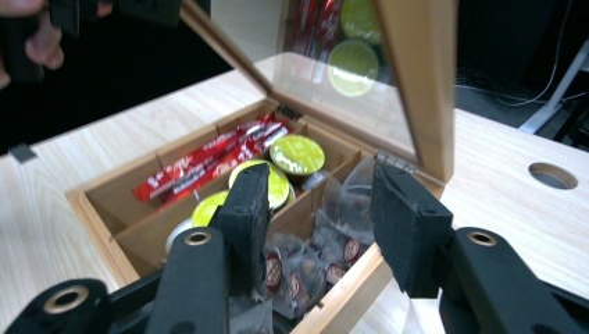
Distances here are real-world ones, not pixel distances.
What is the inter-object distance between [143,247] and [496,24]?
2.007 metres

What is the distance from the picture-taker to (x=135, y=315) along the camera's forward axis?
0.207 feet

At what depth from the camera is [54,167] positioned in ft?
1.290

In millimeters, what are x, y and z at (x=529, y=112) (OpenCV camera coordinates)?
(1363, -320, 1720)

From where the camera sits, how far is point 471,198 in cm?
34.4

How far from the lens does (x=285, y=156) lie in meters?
0.283

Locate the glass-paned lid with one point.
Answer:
(417, 77)

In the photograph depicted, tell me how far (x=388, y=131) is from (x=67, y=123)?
0.811 metres

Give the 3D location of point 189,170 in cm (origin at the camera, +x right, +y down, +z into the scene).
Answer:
(-9.4, 0.2, 27.3)

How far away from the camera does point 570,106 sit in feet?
5.727

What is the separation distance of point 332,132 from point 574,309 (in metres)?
0.257

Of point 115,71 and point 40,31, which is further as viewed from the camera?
point 115,71

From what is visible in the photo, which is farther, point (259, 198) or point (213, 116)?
point (213, 116)

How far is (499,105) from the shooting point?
5.863ft

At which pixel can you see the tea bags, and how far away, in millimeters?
[306,272], 218 millimeters

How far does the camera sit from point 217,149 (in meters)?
0.289

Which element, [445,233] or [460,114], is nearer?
[445,233]

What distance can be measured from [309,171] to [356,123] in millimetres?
64

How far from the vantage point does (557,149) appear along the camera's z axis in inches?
16.27
